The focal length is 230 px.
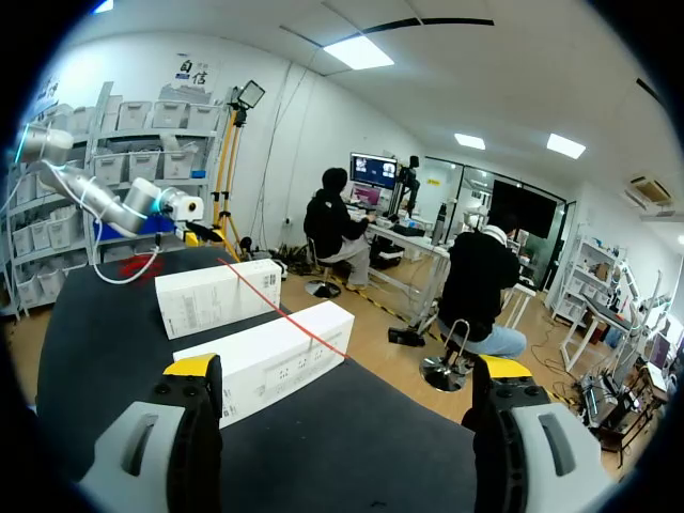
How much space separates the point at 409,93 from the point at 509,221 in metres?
2.614

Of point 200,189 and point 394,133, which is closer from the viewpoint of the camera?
point 200,189

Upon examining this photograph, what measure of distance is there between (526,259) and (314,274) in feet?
7.294

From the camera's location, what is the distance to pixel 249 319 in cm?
46.0

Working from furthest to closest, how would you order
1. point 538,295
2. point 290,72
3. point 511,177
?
point 511,177
point 538,295
point 290,72

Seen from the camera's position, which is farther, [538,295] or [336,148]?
[538,295]

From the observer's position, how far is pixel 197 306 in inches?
13.93

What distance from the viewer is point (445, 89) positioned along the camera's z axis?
2.023 metres

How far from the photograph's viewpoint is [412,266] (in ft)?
11.925

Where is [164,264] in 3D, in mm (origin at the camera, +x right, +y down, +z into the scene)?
(-608, 9, 561)

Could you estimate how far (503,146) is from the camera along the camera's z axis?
306.5 centimetres

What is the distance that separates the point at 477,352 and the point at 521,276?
0.787 metres

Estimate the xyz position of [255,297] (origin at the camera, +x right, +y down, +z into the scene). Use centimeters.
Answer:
(-20.1, 7.8, 45.9)

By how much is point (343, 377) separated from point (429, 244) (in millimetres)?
1651

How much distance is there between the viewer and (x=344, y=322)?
0.350m

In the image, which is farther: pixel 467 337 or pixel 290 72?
pixel 290 72

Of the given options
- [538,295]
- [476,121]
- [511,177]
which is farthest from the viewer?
[511,177]

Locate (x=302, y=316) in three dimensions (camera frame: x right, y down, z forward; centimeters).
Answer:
(-7.0, 8.5, 33.6)

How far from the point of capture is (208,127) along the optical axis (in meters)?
1.377

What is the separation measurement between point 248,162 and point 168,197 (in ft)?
7.019

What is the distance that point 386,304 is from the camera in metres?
2.293

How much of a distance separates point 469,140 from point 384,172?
281.0 cm

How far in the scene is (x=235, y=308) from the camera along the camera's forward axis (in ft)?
1.399
